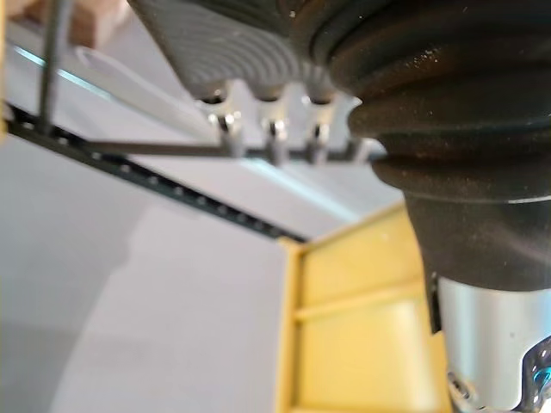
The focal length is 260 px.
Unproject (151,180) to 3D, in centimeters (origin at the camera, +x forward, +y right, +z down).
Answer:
(55.4, -28.2, -7.6)

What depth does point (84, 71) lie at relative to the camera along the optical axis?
83.4 cm

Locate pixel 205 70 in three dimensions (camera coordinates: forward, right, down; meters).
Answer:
(0.089, -0.027, -0.050)

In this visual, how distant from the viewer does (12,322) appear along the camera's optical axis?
0.539 m

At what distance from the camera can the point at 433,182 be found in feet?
0.204

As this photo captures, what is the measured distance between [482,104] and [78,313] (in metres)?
0.817

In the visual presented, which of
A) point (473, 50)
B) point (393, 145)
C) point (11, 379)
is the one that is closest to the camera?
point (473, 50)

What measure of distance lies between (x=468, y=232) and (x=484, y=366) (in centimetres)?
5.3

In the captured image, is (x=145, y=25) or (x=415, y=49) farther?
(x=145, y=25)

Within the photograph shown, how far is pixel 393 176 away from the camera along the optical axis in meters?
0.074

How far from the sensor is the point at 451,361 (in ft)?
0.327

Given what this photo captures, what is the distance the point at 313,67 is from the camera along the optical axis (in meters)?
0.083

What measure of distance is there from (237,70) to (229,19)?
0.064ft

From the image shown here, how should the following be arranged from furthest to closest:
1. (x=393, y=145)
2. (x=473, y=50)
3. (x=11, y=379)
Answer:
1. (x=11, y=379)
2. (x=393, y=145)
3. (x=473, y=50)

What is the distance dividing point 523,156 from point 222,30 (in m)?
0.079

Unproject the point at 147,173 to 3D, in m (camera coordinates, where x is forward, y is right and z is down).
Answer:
(0.550, -0.289, -0.090)

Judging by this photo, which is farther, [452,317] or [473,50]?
[452,317]

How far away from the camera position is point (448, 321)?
0.304 ft

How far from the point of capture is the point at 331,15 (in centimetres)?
6.1

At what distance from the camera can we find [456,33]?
4.7cm

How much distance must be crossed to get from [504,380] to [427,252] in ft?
0.163

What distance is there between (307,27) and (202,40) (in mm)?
32
